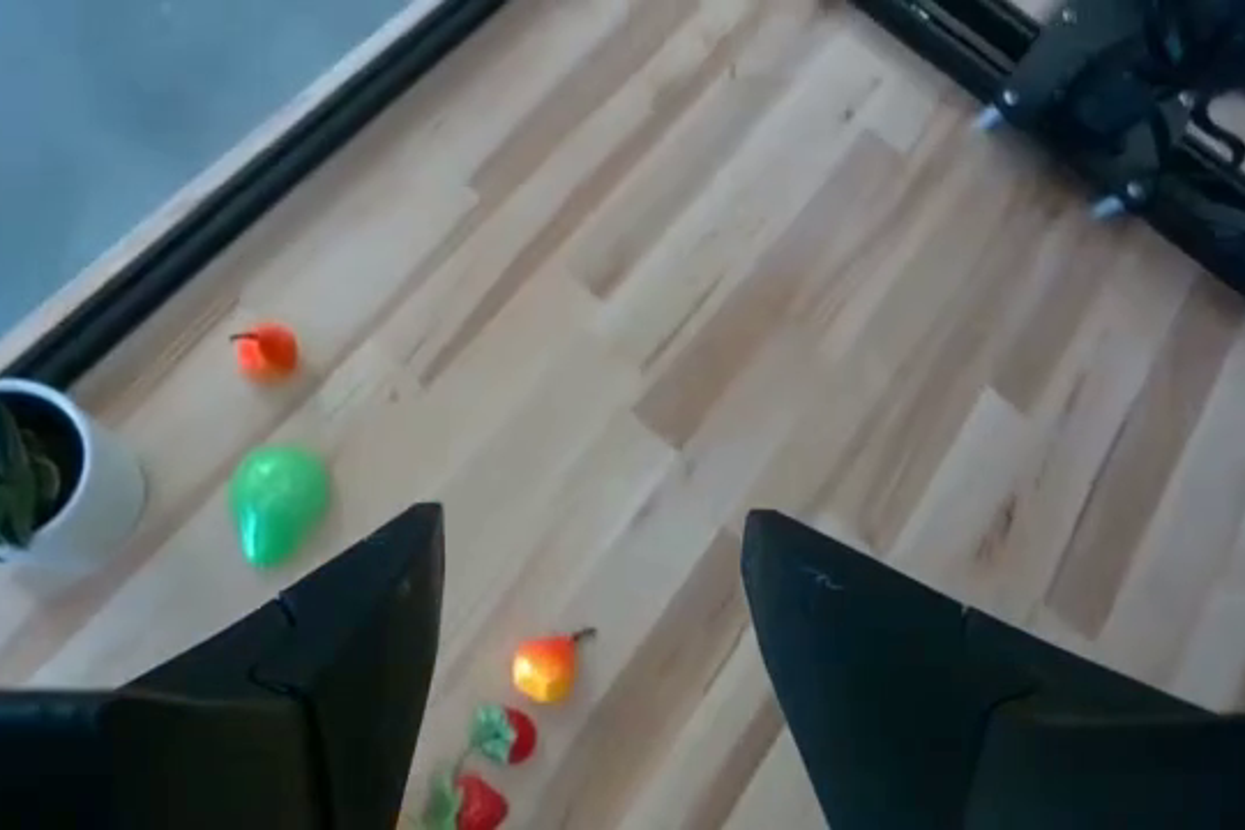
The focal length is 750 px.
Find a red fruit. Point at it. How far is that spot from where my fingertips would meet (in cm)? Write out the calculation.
Where the fingertips would meet: at (592, 552), depth ≈ 11.0 cm
Red fruit: at (501, 734), depth ≈ 36.3 cm
Ahead = object depth - fingertip depth = 36.3 - 11.0 = 25.3 cm
Right of the fingertips ≈ -2.1 cm
Down from the fingertips ≈ 13.4 cm
Distance = √(ahead² + right² + down²) = √(25.3² + (-2.1)² + 13.4²) = 28.7 cm
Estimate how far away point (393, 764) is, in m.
0.08
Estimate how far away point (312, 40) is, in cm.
148.7
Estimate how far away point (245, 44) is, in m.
1.46
